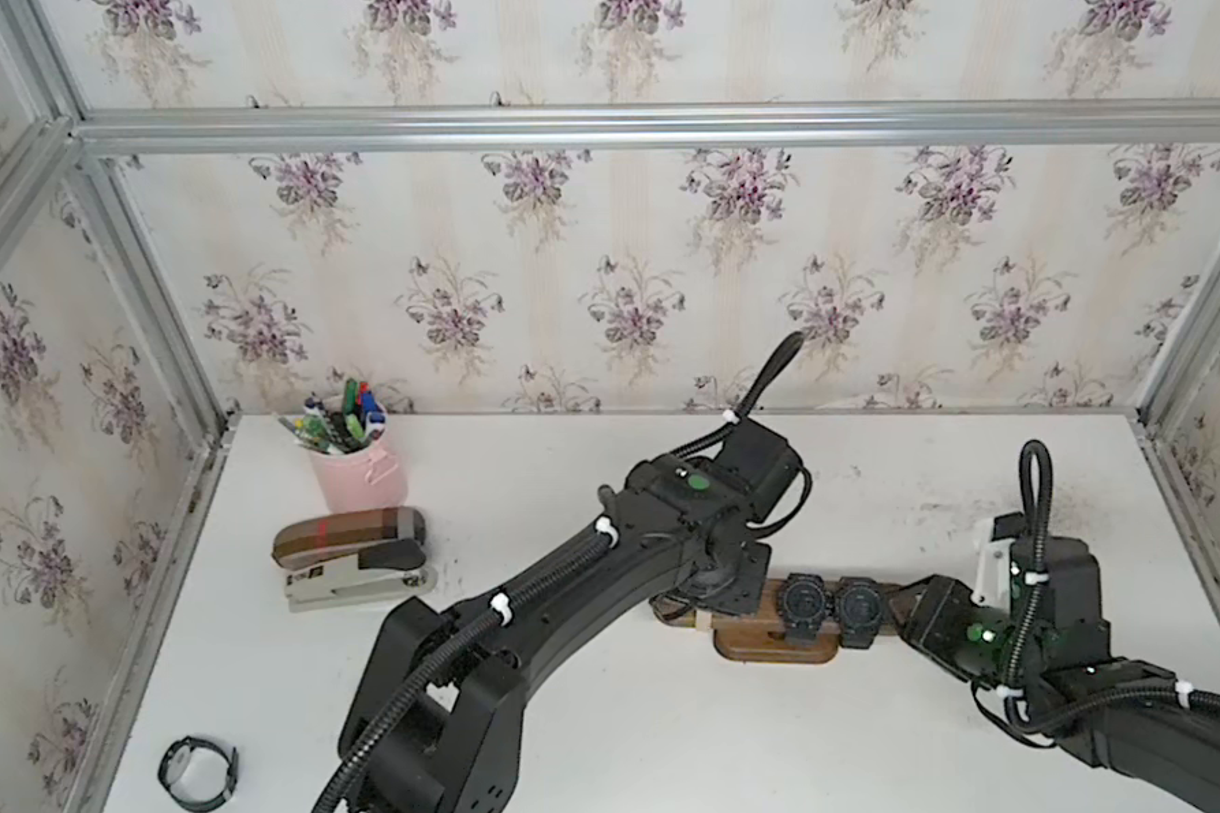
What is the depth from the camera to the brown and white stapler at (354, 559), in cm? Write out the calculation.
Edges: (282, 570), (426, 548)
Physical span ≈ 15.4 cm
Span in the image = sqrt((426 - 282)^2 + (570 - 548)^2) = 146 px
Focal length ≈ 1000 px
Depth = focal length * physical span / span in the image = 1000 * 15.4 / 146 = 105.5 cm
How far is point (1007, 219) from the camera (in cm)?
107.5
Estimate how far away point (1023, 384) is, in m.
1.243
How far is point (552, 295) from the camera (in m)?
1.139
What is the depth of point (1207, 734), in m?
0.571
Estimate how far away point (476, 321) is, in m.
1.153
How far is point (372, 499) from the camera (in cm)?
109.5
